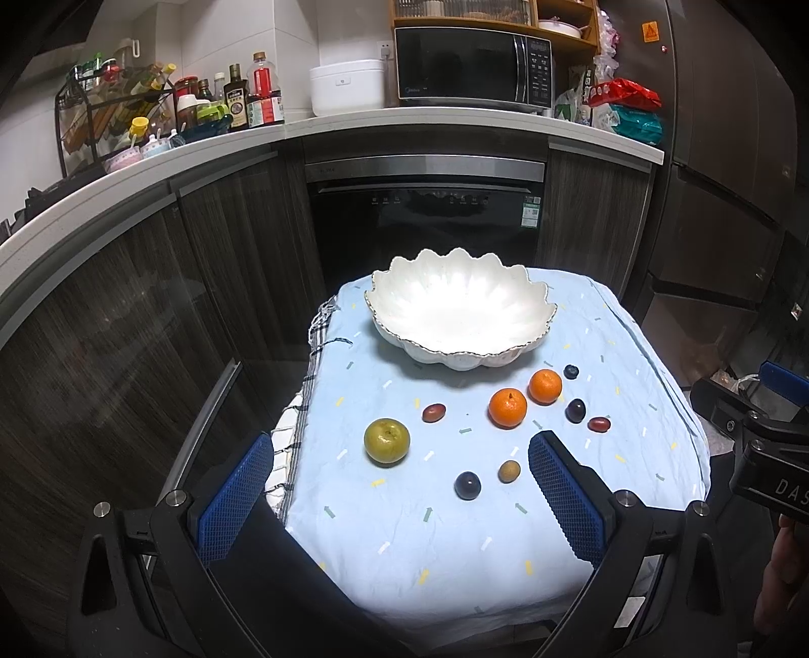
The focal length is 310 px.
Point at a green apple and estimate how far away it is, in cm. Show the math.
Pixel: (386, 437)
Endpoints: (364, 441), (409, 441)
Apparent span = 409 - 364 = 45 px
Actual span ≈ 4.6 cm
Depth = focal length · actual span / apparent span = 310 · 4.6 / 45 = 31.7 cm
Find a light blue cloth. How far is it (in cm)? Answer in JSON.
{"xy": [442, 567], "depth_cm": 22.6}
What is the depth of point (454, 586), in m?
0.210
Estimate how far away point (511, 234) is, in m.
0.718
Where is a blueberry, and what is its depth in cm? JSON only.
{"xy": [467, 483], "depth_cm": 27.5}
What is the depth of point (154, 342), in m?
0.323
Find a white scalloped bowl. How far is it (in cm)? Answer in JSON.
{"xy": [461, 312], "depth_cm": 50.8}
